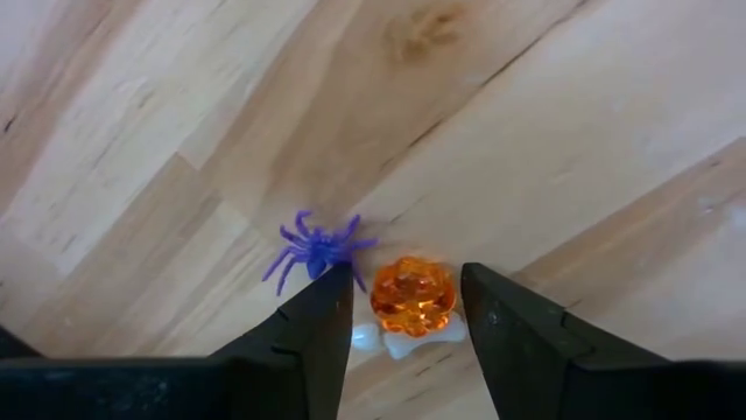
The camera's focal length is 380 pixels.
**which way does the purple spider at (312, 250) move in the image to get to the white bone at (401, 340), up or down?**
down

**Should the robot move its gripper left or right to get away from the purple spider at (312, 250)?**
right

